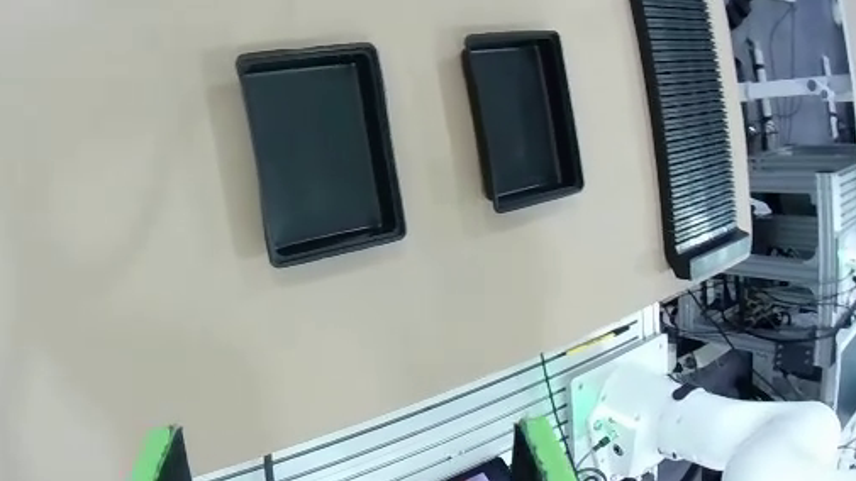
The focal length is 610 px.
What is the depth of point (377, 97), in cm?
56.6
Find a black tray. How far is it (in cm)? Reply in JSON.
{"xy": [312, 100], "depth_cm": 56.6}
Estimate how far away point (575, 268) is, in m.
0.722
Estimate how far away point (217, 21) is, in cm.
52.1
